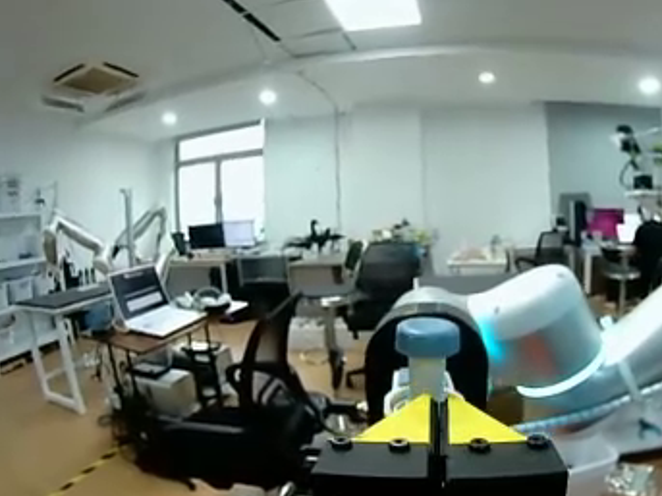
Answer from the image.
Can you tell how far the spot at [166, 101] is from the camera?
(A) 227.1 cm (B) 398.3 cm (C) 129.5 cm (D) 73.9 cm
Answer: (B) 398.3 cm
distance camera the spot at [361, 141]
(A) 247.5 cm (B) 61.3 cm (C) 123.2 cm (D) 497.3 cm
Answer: (D) 497.3 cm
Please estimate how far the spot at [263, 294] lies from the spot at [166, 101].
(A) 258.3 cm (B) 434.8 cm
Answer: (A) 258.3 cm
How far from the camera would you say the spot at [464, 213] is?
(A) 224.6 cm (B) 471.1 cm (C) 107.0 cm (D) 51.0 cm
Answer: (B) 471.1 cm
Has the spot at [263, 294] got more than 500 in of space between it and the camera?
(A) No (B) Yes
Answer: (A) No
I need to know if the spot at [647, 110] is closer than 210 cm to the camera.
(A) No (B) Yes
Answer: (A) No
